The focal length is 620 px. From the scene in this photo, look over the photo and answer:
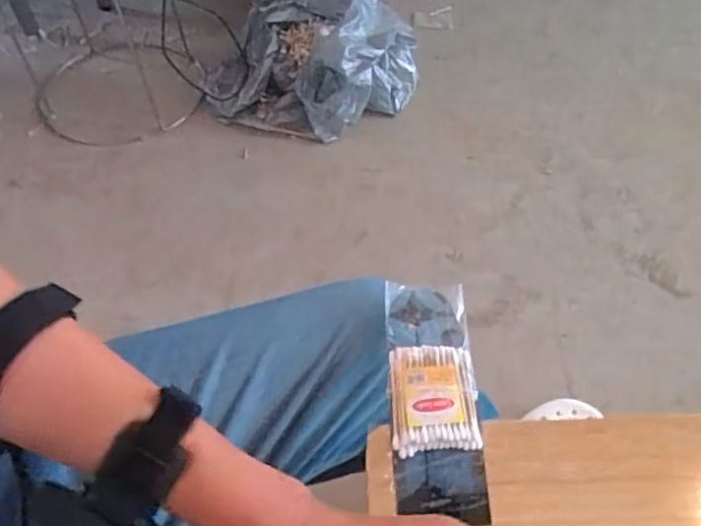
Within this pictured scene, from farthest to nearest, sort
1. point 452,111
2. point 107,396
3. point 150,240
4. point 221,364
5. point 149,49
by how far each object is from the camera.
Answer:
point 149,49
point 452,111
point 150,240
point 221,364
point 107,396

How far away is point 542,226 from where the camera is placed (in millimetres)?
1184

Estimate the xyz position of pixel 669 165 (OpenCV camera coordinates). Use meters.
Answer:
(0.675, -0.205, 1.247)

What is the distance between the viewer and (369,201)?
123.9cm

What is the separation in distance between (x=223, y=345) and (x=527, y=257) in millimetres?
796

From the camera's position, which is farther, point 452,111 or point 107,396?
point 452,111

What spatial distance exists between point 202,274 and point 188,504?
877mm

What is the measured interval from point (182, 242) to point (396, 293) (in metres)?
0.797

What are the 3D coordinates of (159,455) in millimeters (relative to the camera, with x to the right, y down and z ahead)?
(-93, 95, 321)

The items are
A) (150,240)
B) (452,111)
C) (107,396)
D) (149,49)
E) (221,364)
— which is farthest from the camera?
(149,49)

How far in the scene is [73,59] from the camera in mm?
1471

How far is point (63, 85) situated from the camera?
4.753 feet

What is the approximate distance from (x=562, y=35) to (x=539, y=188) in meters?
0.525

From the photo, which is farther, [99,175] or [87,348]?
[99,175]

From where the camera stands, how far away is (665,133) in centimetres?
130.3

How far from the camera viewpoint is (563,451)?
1.368ft

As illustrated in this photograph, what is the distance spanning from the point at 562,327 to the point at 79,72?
3.957ft

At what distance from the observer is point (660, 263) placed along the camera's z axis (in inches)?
43.69

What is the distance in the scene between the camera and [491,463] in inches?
16.42

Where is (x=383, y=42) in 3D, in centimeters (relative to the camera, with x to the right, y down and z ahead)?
(7.2, -47.2, 130.0)

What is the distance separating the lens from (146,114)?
1.378 metres

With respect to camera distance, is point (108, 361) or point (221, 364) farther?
point (221, 364)

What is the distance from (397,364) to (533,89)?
1.132 metres
